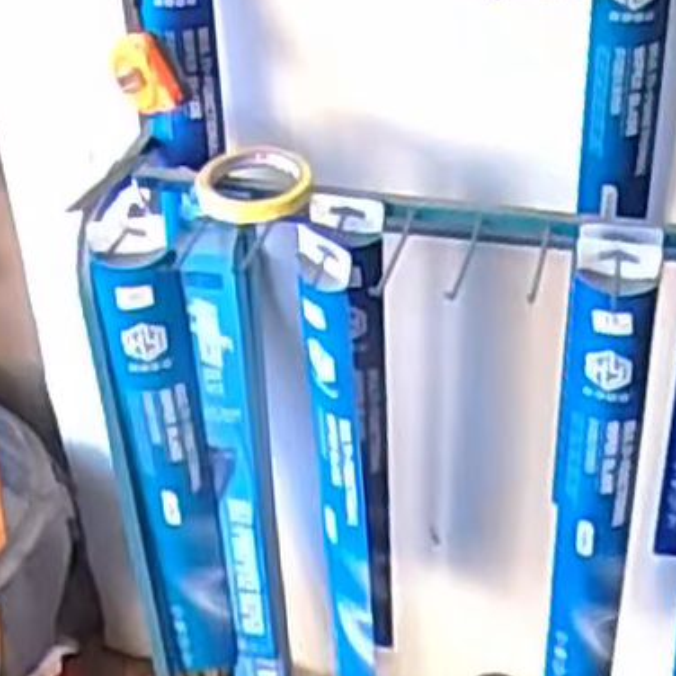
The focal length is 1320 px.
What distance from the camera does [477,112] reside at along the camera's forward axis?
1.162m

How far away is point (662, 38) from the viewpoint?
3.453 ft

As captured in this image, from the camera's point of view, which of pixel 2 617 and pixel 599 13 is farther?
pixel 2 617

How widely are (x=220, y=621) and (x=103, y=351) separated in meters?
0.336

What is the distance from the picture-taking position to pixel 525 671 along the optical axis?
5.337 feet

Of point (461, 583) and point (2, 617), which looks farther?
point (461, 583)

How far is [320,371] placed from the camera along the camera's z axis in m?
1.098

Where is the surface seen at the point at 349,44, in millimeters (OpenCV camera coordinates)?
(10, -258, 1139)

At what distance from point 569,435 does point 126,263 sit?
0.396 meters

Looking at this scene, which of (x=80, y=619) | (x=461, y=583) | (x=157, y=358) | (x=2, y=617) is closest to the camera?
(x=157, y=358)

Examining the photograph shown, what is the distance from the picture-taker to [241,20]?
45.16 inches

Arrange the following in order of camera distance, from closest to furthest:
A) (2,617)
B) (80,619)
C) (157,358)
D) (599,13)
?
(599,13) < (157,358) < (2,617) < (80,619)

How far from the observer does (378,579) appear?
4.354 feet

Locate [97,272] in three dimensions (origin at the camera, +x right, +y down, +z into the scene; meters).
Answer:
(-0.195, -0.054, 1.070)

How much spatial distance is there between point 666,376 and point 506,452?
0.224 m

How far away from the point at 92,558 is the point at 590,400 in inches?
34.44

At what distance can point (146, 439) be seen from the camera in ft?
3.888

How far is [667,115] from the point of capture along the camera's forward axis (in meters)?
1.095

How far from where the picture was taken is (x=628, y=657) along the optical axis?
1.563m

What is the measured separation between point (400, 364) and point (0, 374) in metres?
0.621

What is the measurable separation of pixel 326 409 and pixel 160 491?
0.630 feet

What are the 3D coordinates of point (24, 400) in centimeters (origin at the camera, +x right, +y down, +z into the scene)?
(-41.3, 8.0, 175.5)
